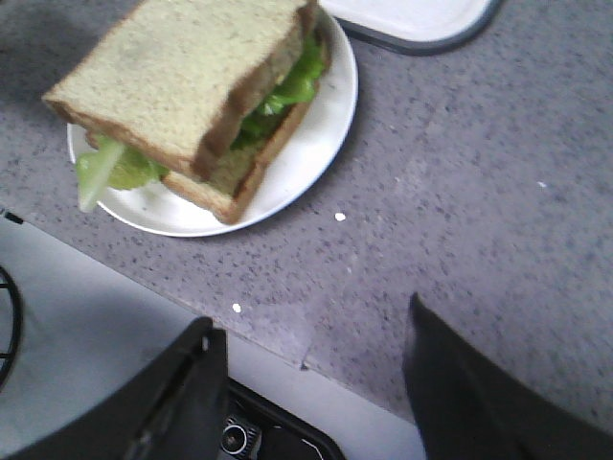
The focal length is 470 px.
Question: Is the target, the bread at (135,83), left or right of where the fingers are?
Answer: Left.

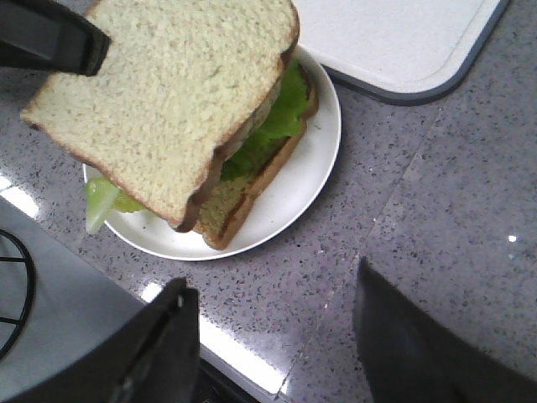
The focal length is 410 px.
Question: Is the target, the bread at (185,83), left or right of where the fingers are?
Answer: Left.

